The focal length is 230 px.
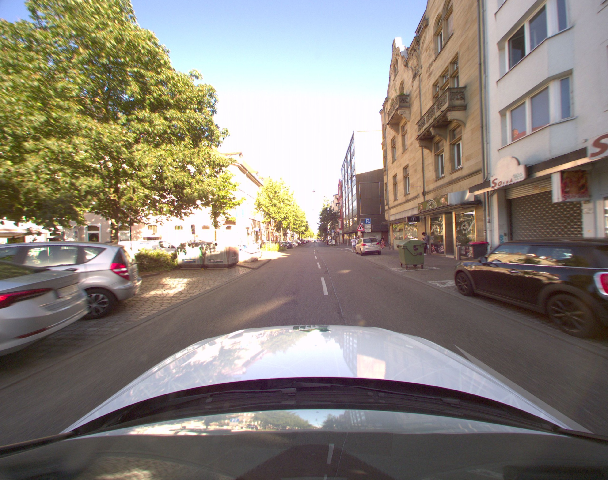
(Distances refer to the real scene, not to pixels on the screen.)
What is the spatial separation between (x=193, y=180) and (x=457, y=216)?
14.0 m

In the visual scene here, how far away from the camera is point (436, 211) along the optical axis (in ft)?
47.5

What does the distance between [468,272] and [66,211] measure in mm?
11938

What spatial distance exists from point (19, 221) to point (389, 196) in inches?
1013

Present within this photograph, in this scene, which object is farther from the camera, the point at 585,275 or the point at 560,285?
the point at 560,285

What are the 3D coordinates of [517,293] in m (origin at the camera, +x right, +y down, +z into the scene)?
(3.93, 1.02, 4.28)

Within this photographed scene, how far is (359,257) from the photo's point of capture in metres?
18.4

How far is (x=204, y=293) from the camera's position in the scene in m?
6.85

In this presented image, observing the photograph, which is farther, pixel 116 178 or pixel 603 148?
pixel 116 178

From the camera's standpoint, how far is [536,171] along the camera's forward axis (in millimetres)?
7412

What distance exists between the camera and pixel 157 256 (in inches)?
452

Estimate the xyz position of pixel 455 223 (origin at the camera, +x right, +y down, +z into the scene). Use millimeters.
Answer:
(8680, -867, 13434)

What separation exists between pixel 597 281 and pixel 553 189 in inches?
219

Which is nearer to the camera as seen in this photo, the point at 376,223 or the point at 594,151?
the point at 594,151

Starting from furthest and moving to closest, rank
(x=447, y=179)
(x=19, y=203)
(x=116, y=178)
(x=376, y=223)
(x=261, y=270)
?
1. (x=376, y=223)
2. (x=447, y=179)
3. (x=261, y=270)
4. (x=116, y=178)
5. (x=19, y=203)

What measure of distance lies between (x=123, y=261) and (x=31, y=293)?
2.48 m

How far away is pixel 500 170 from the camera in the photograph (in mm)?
8575

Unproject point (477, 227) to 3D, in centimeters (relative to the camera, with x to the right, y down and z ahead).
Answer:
(863, -58, 1161)

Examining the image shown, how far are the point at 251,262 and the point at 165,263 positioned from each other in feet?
15.8

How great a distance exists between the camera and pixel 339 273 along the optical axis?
1013 centimetres

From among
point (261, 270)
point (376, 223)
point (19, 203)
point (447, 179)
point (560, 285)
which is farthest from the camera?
point (376, 223)

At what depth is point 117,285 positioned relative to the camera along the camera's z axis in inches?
188

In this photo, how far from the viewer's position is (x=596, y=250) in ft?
11.5
